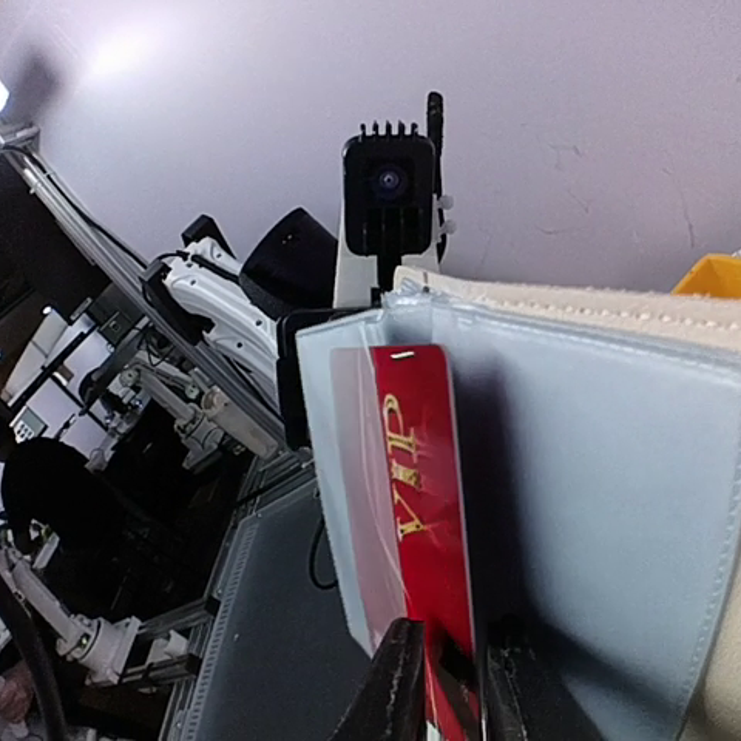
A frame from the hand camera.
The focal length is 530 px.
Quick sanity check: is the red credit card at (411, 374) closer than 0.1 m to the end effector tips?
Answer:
yes
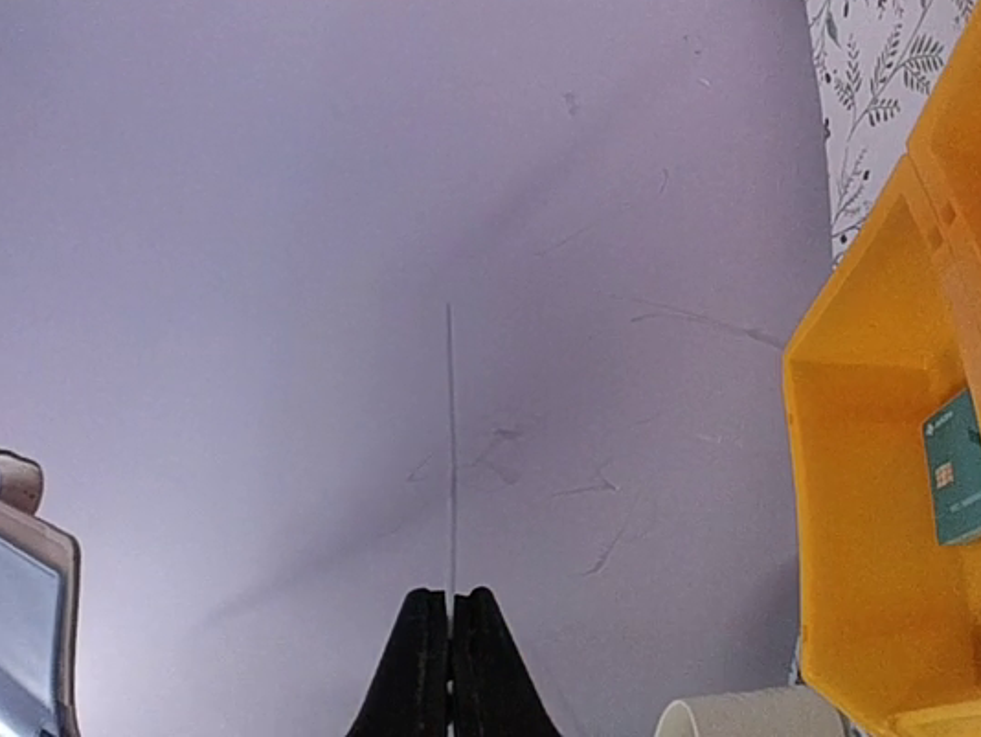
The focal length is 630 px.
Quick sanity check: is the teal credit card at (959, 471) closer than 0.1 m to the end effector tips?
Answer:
no
